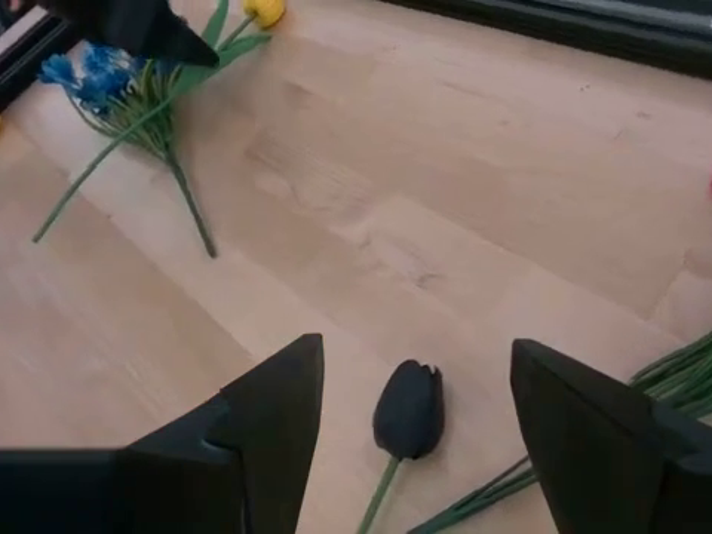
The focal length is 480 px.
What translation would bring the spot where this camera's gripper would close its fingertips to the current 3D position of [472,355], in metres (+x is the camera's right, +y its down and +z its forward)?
(0.047, 0.028, 0.145)

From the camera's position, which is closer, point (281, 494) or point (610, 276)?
point (281, 494)

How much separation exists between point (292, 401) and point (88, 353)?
0.328m

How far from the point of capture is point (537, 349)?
0.317 feet

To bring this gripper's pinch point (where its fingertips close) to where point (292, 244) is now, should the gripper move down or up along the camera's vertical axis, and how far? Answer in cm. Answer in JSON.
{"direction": "up", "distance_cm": 3.5}

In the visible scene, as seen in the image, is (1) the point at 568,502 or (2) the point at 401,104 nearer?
(1) the point at 568,502

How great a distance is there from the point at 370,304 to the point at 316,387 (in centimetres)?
19.6

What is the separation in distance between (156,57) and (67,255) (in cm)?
17.9

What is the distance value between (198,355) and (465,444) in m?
0.178

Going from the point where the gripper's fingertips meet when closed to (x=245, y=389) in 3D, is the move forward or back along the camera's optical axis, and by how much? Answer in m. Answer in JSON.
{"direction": "back", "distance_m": 0.032}

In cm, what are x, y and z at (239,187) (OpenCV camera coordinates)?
(-9.0, -6.1, 37.6)

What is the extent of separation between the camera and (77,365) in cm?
34.6

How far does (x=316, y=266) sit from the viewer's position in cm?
31.6

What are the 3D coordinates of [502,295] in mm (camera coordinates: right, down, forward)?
(81, 16, 263)

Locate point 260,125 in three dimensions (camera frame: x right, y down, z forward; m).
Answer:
(-0.079, -0.118, 0.403)

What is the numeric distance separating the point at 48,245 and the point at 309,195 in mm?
248

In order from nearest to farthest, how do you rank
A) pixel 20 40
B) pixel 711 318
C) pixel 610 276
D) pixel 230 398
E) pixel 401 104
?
1. pixel 230 398
2. pixel 711 318
3. pixel 610 276
4. pixel 401 104
5. pixel 20 40

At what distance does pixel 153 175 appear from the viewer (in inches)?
16.54

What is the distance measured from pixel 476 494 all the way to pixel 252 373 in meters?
0.179

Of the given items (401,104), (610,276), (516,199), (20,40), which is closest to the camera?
(610,276)

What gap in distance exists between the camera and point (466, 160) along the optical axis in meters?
0.315

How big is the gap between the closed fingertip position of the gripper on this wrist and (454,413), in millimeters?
149

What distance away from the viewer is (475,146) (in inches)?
12.53

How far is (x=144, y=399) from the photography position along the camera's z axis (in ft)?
1.024

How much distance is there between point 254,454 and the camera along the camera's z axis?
0.062m

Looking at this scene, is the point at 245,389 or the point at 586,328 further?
the point at 586,328

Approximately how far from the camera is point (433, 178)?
1.039ft
